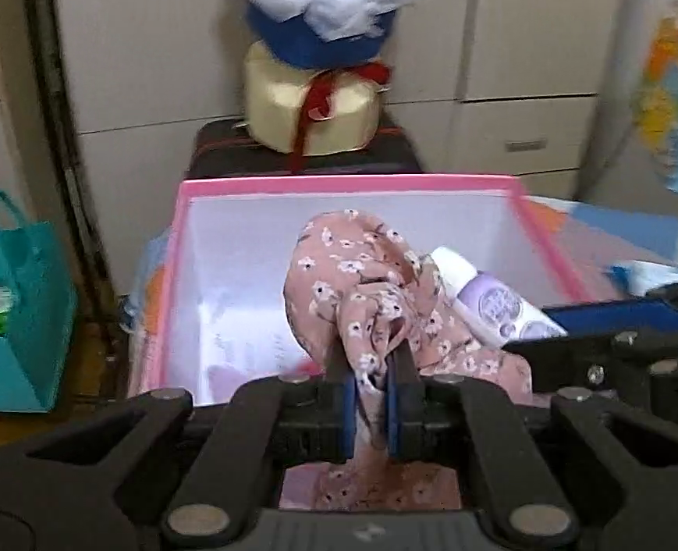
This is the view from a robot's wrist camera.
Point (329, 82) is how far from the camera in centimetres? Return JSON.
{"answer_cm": 74.5}
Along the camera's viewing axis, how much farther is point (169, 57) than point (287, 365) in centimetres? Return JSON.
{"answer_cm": 49.9}
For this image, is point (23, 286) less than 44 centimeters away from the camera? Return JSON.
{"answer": false}
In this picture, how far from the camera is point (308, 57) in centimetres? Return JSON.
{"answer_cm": 68.2}
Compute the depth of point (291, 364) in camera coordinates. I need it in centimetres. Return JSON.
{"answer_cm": 36.6}
